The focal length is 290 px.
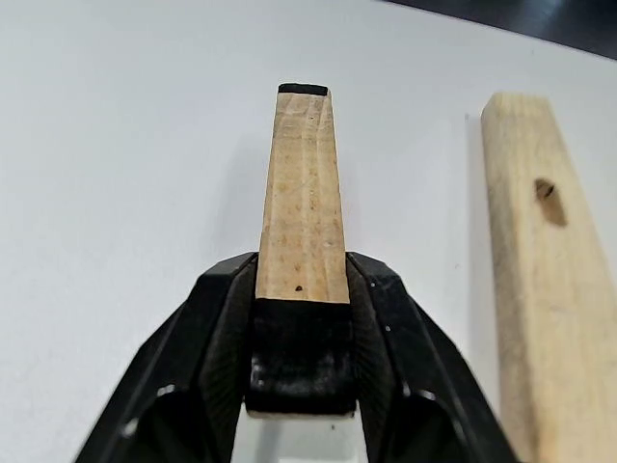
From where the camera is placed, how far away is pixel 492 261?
0.14m

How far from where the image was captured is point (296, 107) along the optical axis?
0.13 meters

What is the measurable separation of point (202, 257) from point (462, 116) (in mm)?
191

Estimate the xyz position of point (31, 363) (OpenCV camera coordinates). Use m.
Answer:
(-0.101, 0.042, 0.105)

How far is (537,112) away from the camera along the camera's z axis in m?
0.18

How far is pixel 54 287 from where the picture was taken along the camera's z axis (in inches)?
4.71

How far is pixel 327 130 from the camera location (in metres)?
0.13

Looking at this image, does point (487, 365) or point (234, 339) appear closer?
point (234, 339)

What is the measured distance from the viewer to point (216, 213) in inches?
5.63

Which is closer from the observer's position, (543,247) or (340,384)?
(340,384)

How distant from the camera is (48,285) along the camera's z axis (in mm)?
120

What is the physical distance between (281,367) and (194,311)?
2.7 cm

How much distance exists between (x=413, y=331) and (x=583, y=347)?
0.287 ft

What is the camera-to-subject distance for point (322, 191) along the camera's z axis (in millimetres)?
108

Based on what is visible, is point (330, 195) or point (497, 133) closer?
point (330, 195)

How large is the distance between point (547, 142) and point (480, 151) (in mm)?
34

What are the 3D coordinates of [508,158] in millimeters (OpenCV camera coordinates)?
(108, -48, 159)

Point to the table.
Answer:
(408,221)
